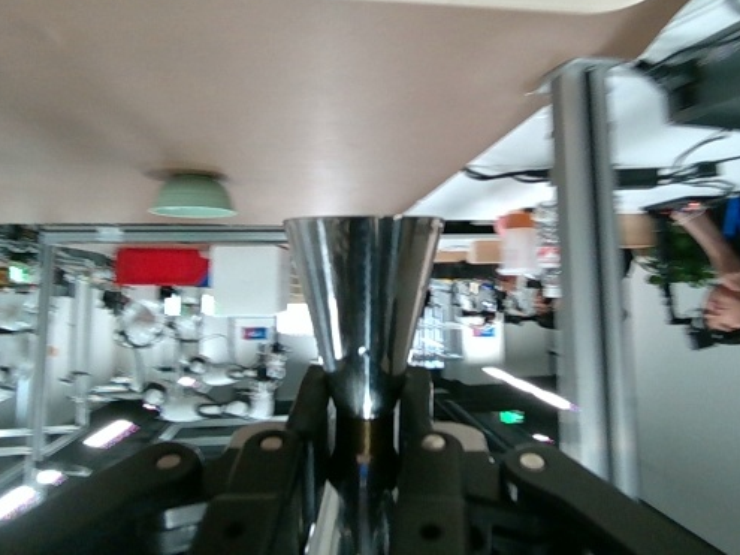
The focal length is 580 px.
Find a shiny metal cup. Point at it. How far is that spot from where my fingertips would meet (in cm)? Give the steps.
Where the fingertips would meet: at (366, 421), depth: about 16.4 cm
Shiny metal cup: at (362, 267), depth: about 13.8 cm
Forward = object depth - fingertip depth = 13.8 - 16.4 = -2.6 cm
Right of the fingertips: about 0.1 cm
Down from the fingertips: about -4.7 cm
Straight-line distance = sqrt(forward^2 + right^2 + down^2) = sqrt((-2.6)^2 + 0.1^2 + (-4.7)^2) = 5.4 cm
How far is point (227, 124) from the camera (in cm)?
64.8
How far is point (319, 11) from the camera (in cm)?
38.4
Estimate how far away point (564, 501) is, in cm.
9.8
